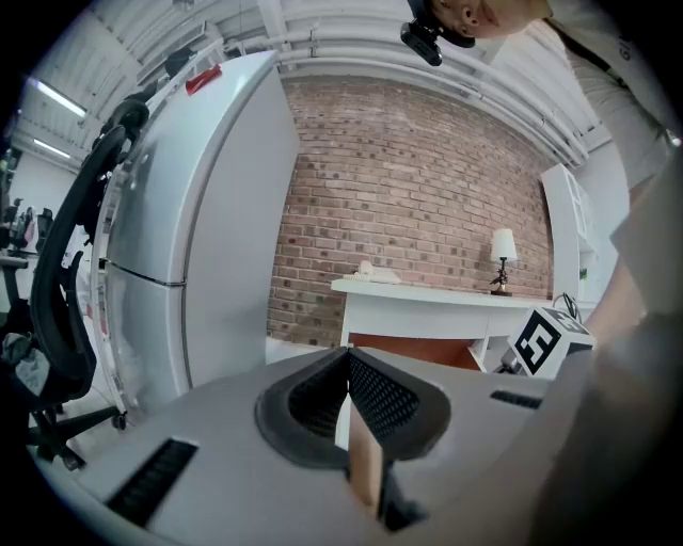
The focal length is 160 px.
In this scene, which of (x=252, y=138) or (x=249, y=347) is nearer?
(x=252, y=138)

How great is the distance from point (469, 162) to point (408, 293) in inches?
50.58

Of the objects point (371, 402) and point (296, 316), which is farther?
point (296, 316)

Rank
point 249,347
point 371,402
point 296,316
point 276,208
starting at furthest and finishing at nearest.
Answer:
1. point 296,316
2. point 276,208
3. point 249,347
4. point 371,402

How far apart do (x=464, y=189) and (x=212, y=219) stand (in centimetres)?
128.6

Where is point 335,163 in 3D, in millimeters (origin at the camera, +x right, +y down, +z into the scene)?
(-52, -634, 848)

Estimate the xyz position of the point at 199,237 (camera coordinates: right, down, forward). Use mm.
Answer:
(-345, -80, 303)

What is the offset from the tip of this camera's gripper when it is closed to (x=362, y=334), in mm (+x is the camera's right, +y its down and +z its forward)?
(26, 68, 183)

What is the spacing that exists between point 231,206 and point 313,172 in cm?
61.4

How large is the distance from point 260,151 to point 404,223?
29.51 inches

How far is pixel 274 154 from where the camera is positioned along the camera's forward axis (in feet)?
1.83

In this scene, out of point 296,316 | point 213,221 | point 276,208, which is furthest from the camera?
point 296,316

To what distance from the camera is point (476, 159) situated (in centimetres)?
84.3

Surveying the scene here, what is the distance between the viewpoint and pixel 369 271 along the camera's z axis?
0.60 m

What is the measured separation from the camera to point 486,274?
816mm

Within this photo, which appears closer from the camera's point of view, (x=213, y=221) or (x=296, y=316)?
(x=213, y=221)

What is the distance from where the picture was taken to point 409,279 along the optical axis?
82.1cm

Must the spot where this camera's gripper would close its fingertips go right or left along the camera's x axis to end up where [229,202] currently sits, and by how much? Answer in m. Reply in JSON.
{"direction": "left", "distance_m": 0.337}

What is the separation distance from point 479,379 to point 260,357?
90.8 cm

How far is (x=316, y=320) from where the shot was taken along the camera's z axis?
819mm

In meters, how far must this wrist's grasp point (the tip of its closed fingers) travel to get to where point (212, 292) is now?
0.46

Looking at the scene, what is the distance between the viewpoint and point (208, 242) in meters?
0.34

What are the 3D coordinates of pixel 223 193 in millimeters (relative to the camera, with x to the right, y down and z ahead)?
(-328, -210, 353)

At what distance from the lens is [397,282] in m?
0.60

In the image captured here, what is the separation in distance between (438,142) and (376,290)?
4.160ft

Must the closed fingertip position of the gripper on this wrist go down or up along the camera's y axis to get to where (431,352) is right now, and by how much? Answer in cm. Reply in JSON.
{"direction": "down", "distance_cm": 13.1}

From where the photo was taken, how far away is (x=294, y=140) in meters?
0.69
